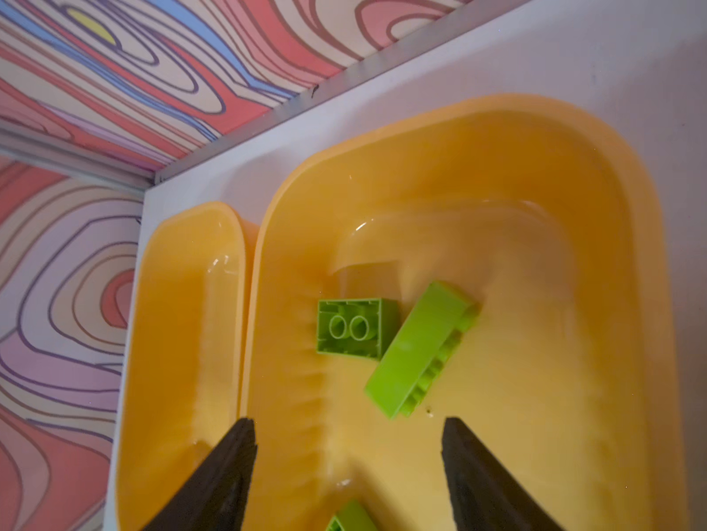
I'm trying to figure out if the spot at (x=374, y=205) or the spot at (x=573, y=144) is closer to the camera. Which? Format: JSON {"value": "spot at (x=573, y=144)"}
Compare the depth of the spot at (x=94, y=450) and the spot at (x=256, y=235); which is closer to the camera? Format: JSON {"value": "spot at (x=256, y=235)"}
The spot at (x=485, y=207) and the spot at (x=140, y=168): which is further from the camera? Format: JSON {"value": "spot at (x=140, y=168)"}
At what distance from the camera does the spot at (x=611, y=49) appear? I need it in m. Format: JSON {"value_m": 0.141}
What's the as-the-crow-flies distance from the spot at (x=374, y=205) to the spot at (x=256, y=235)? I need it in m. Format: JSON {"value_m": 0.078}
